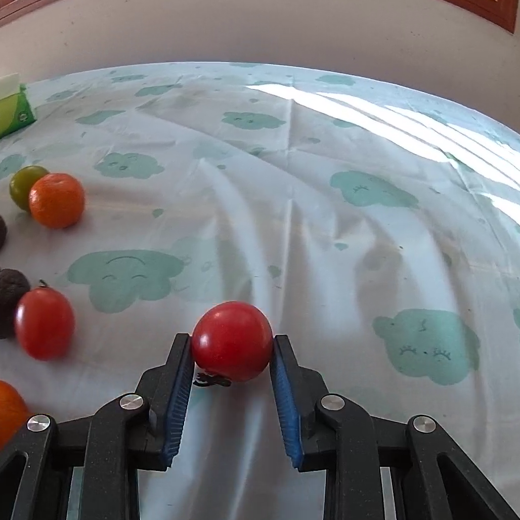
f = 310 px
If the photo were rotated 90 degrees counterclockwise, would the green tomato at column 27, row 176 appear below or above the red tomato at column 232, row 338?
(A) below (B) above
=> (A) below
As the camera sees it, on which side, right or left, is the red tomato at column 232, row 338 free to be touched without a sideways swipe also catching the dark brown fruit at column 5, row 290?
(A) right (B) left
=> (A) right
